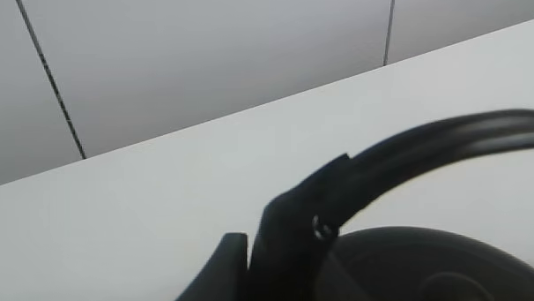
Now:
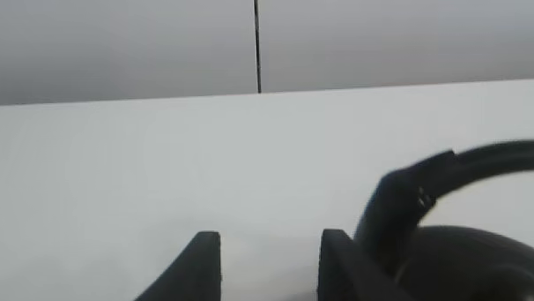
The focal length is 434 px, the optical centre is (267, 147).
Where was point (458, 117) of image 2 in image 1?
[289, 163]
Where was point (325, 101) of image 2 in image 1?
[155, 179]
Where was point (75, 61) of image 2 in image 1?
out of view
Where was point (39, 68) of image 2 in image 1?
out of view
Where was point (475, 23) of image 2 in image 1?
[290, 50]
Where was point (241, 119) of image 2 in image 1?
[60, 231]
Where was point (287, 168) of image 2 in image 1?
[120, 283]
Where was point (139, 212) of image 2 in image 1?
out of view
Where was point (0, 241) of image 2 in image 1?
out of view
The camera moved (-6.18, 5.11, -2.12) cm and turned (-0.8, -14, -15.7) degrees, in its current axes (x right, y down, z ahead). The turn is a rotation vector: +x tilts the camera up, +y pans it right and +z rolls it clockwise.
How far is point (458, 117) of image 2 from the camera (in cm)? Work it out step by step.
Same point in image 1: (289, 163)
Lens distortion: small
Without the rotation = (289, 163) rotated by (0.8, 14, 15.7) degrees = (393, 178)
Disparity in x = 393 - 458 = -65 px
Pixels from centre = 393 - 267 = 126 px
Depth = (focal length × move right - pixels from centre × move ahead) / disparity = (434 × (-6.18) - 126 × (-2.12)) / (-65) = (-2682.12 - (-267.12)) / (-65) = -2415 / (-65) = 37.2 cm
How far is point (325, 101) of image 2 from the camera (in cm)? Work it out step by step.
Same point in image 1: (155, 179)
Lens distortion: small
Without the rotation = (155, 179) rotated by (0.8, 14, 15.7) degrees = (259, 156)
Disparity in x = 259 - 325 = -66 px
Pixels from centre = 259 - 267 = -8 px
Depth = (focal length × move right - pixels from centre × move ahead) / disparity = (434 × (-6.18) - (-8) × (-2.12)) / (-66) = (-2682.12 - 16.96) / (-66) = -2699.08 / (-66) = 40.9 cm
